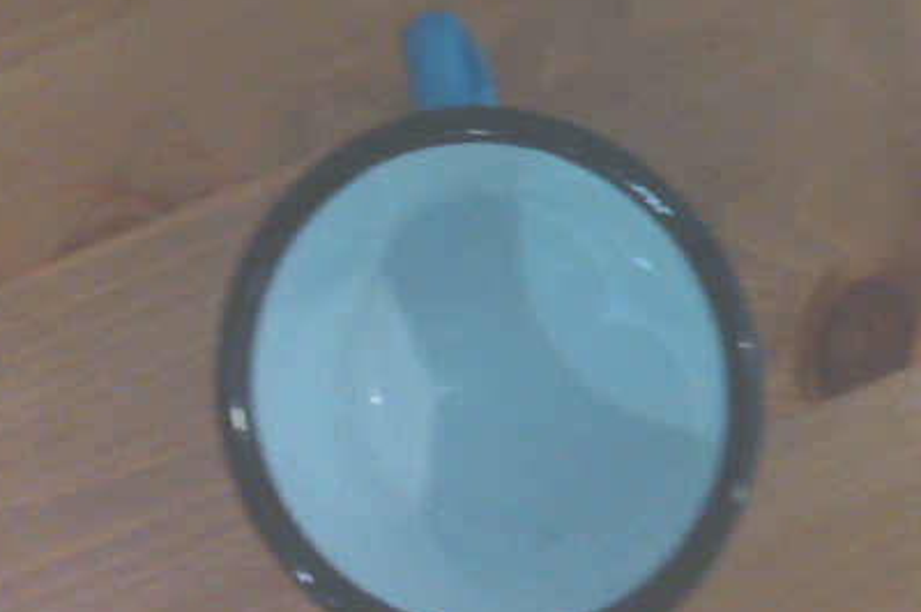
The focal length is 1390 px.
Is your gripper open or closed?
I can't tell, because my gripper isn't visible in this view.
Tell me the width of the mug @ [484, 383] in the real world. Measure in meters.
0.092 m
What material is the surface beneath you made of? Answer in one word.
Wood
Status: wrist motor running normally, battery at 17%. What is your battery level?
My battery is at 17%.
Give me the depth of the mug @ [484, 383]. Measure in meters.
0.306 m
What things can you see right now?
I can see a mug with a dark rim and a blue handle on a wooden surface.
